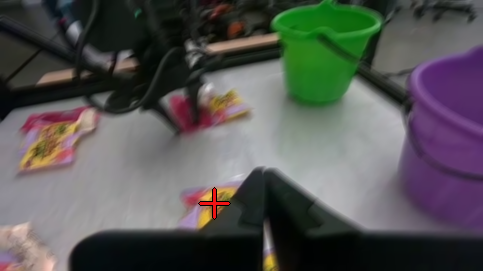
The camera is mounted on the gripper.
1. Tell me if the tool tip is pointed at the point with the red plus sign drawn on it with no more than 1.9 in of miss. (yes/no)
no
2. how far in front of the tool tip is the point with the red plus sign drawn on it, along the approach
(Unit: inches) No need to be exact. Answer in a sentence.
That'd be 5 in.
